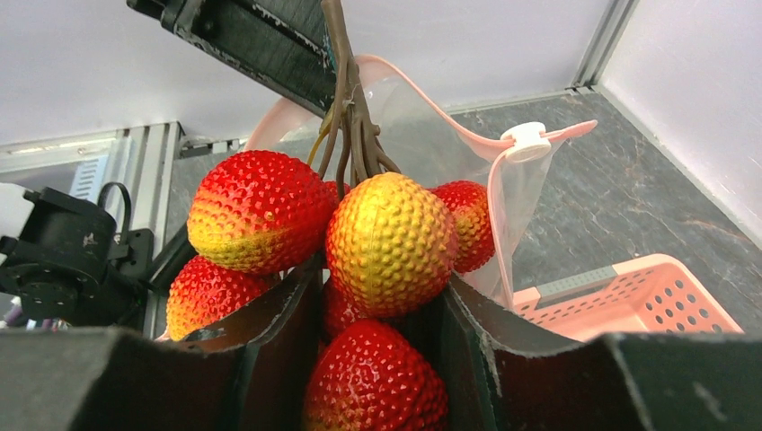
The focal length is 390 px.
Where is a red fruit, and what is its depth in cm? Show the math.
Position in the image: (461, 195)
Opposite edges: (456, 181), (481, 266)
Apparent span = sqrt((481 - 456)^2 + (266 - 181)^2) = 89 px
Real span: about 3.5 cm
Depth = focal length * real span / apparent span = 390 * 3.5 / 89 = 15.3 cm
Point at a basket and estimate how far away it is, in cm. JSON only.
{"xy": [642, 295], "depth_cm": 38.5}
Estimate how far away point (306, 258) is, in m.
0.12
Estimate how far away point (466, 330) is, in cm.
7.9
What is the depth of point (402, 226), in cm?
9.9
